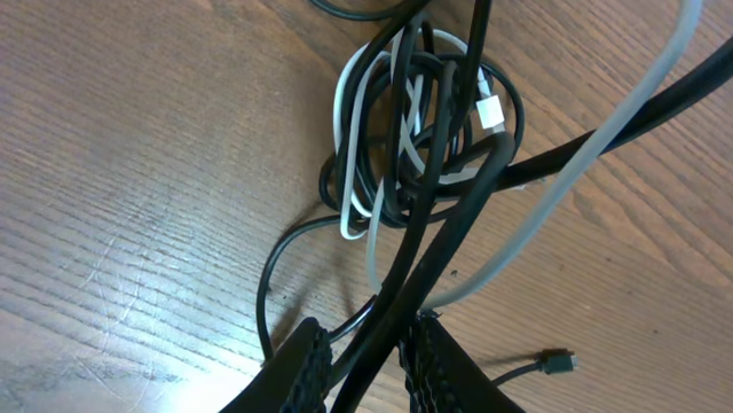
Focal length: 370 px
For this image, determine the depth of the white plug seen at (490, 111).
20.6 cm
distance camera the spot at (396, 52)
18.4 cm
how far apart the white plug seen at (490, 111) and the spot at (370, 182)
8.1 cm
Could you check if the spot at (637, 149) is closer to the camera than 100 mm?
no
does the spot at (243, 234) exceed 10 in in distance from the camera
no
